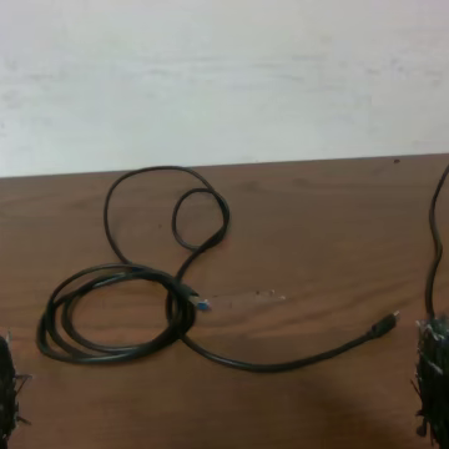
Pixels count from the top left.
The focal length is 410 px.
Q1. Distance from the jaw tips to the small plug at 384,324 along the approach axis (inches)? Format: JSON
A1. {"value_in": 7}

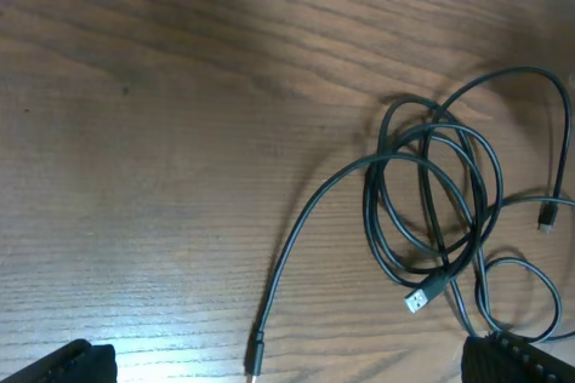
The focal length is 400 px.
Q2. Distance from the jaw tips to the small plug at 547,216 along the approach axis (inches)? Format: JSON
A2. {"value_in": 10}

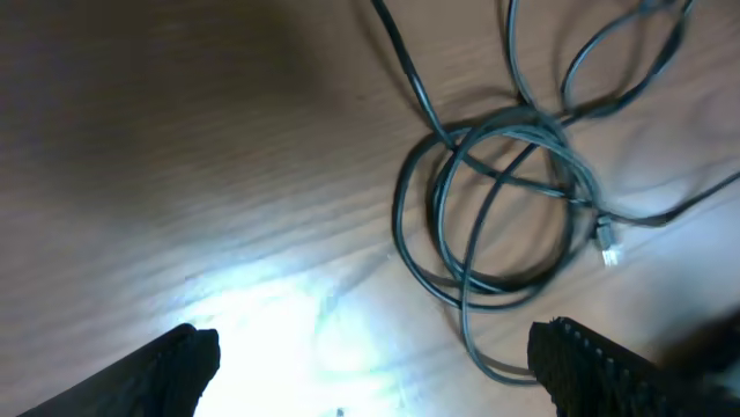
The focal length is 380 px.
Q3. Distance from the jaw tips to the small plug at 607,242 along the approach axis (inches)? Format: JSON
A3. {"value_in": 6}

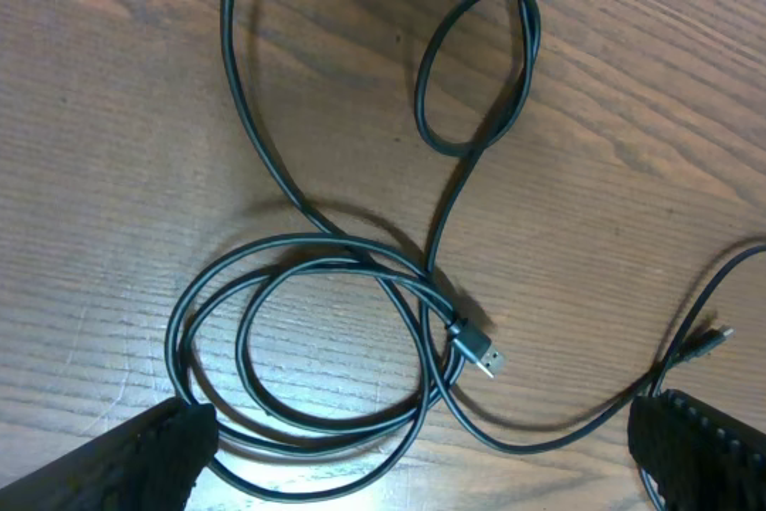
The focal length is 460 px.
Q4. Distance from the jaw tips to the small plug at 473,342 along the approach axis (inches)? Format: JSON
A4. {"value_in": 5}

